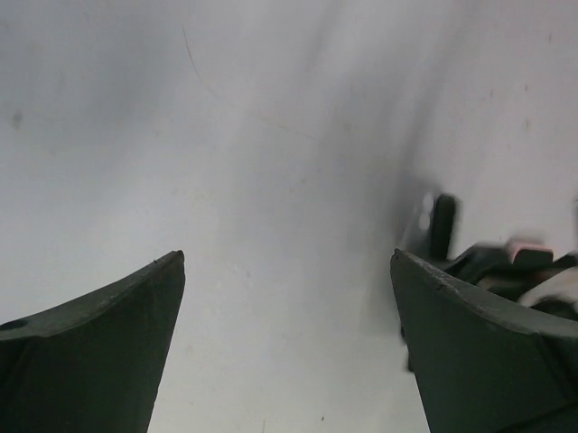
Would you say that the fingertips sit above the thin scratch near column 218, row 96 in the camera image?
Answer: No
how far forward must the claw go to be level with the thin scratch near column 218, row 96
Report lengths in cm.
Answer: ~12.2 centimeters
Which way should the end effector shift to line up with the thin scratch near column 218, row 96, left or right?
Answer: Left
